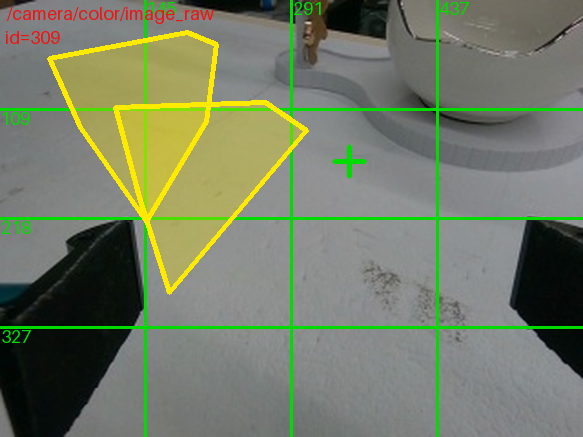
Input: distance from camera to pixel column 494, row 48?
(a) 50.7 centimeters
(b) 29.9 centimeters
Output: b
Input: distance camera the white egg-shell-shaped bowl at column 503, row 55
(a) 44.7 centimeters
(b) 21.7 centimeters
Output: b
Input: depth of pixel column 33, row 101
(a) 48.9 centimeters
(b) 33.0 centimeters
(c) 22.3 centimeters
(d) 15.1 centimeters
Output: b
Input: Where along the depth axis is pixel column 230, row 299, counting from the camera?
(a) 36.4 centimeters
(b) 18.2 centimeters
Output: b
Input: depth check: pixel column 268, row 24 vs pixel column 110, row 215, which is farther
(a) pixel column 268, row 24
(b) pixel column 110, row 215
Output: a
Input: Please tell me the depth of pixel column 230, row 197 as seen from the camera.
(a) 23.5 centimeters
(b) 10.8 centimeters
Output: a
